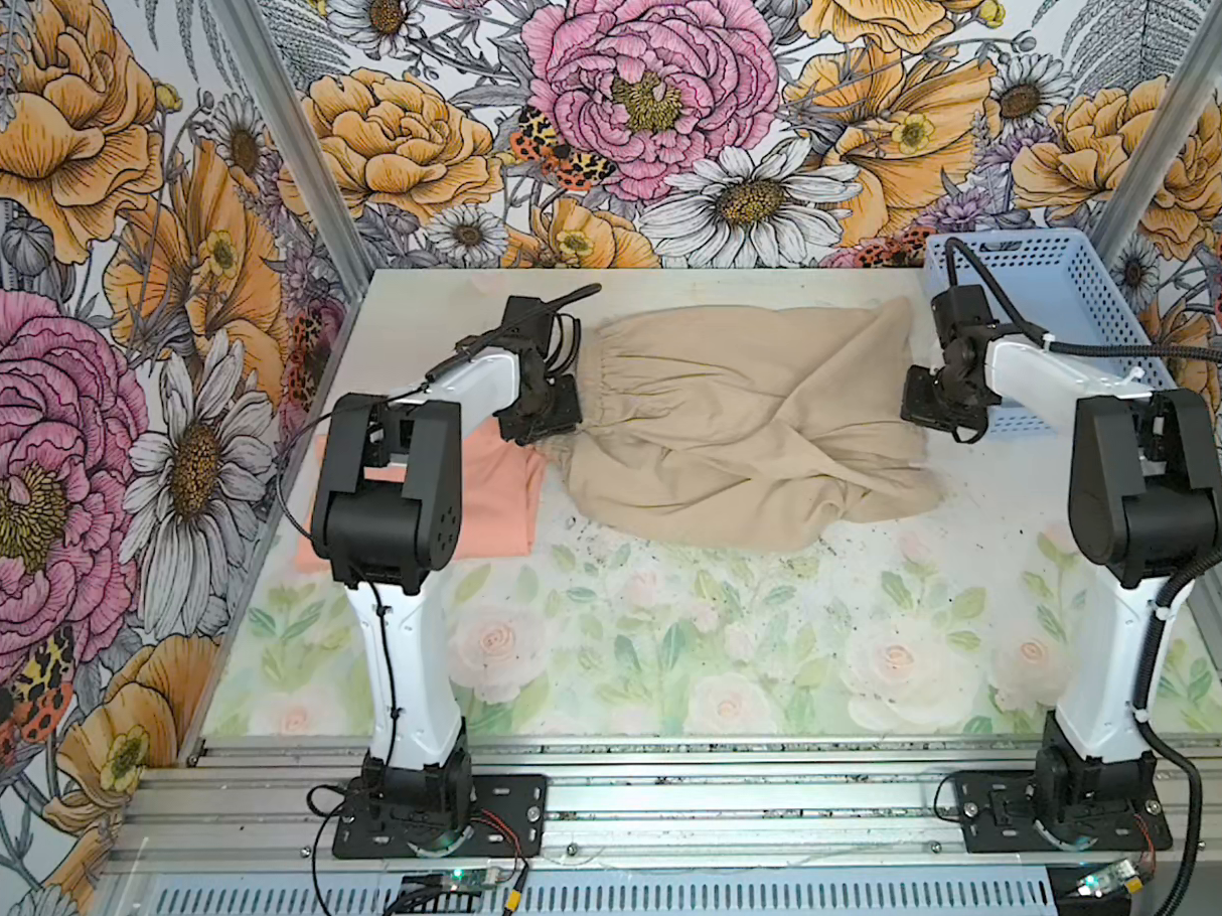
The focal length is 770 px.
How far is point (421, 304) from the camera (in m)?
1.212
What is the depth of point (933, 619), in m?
0.889
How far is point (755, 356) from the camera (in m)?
1.104
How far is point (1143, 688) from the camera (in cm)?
62.0
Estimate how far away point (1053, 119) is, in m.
1.066
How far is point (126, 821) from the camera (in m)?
0.759
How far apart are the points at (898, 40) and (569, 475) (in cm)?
69.6
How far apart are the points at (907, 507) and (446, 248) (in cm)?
81.2
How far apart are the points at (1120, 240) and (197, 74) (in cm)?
127.1
